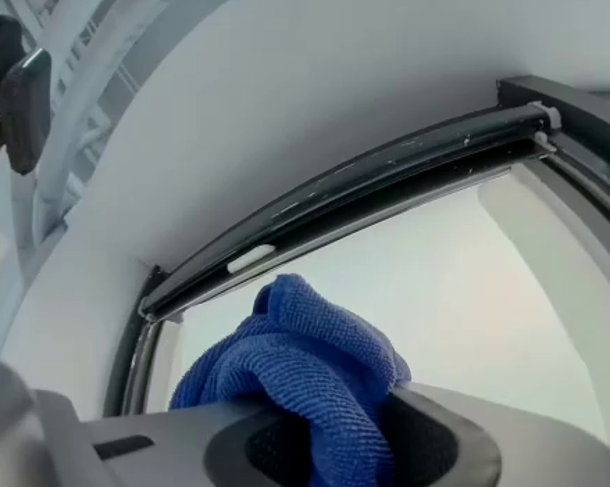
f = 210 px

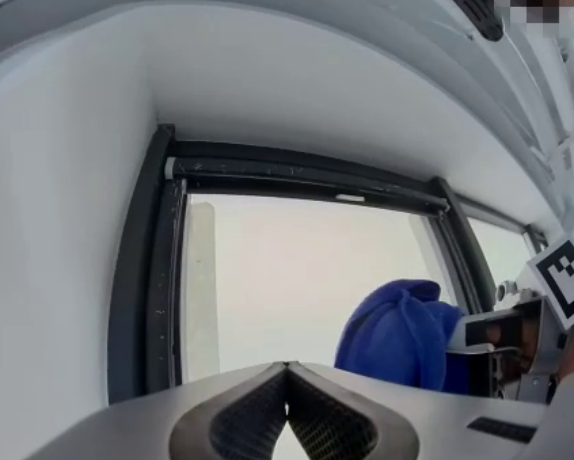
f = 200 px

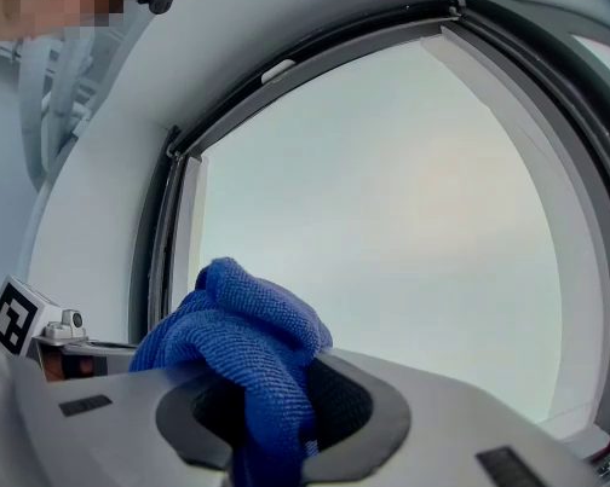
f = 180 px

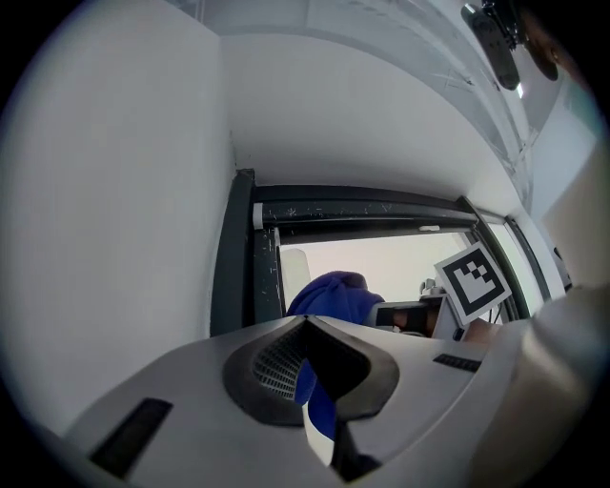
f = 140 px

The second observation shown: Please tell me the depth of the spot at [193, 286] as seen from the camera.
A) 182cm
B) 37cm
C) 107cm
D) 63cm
B) 37cm

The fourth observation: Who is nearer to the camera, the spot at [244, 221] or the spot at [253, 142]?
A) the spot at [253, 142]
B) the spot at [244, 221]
B) the spot at [244, 221]

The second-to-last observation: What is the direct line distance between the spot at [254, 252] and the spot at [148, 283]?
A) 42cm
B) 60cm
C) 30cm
C) 30cm

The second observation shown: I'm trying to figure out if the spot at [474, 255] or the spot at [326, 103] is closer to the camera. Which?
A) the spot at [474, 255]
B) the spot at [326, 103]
B) the spot at [326, 103]

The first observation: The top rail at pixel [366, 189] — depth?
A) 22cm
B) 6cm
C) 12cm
A) 22cm

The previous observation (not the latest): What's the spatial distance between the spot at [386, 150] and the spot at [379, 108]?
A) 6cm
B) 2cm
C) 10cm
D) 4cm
C) 10cm

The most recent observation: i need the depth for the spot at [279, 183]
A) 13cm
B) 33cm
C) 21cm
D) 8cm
B) 33cm

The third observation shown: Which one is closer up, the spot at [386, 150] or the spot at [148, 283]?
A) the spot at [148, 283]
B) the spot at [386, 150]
B) the spot at [386, 150]

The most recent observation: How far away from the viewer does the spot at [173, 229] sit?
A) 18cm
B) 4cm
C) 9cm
C) 9cm

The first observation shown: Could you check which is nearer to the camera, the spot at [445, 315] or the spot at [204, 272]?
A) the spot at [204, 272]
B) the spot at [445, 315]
B) the spot at [445, 315]

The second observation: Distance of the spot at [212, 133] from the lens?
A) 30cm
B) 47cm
B) 47cm

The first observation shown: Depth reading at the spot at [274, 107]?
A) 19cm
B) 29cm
B) 29cm

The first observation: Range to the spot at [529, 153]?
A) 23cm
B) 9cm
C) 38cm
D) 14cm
D) 14cm

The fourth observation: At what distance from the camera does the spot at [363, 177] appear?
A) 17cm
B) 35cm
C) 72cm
B) 35cm

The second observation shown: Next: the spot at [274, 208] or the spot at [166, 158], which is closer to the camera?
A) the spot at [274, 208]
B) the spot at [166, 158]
B) the spot at [166, 158]

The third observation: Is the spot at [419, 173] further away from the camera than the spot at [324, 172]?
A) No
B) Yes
A) No

